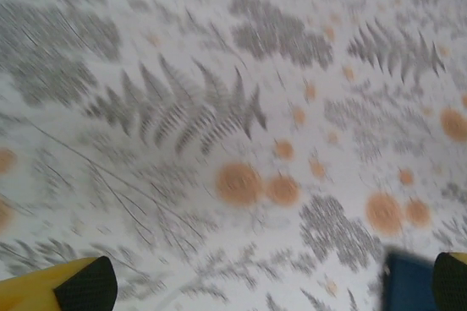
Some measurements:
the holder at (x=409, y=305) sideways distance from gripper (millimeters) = right: 118
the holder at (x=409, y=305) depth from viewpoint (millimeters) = 279
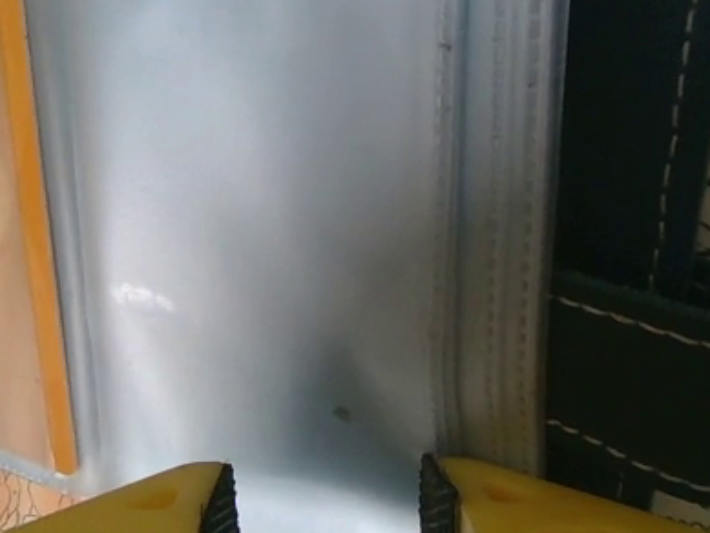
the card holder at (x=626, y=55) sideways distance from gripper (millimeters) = right: 29
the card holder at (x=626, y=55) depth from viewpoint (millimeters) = 70
